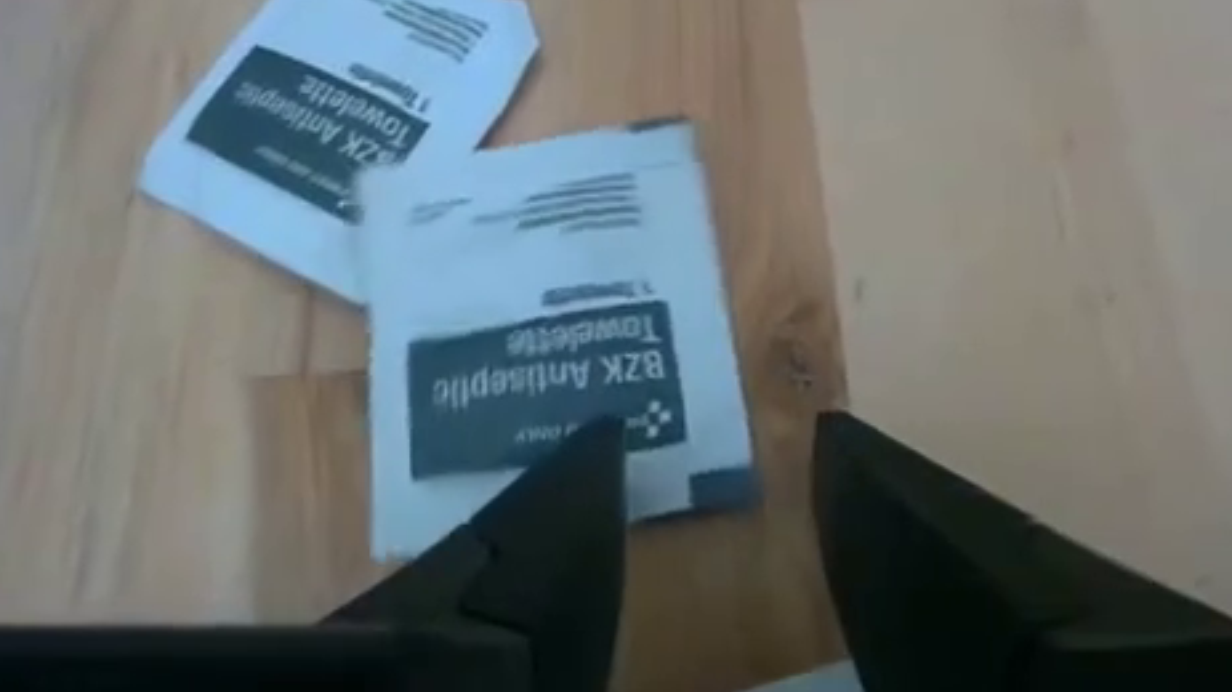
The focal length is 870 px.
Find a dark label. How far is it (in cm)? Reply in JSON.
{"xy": [288, 123], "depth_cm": 13.4}
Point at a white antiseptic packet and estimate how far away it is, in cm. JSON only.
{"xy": [365, 75], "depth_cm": 13.6}
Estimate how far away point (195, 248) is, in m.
0.129
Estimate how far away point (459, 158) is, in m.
0.128
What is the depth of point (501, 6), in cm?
13.8
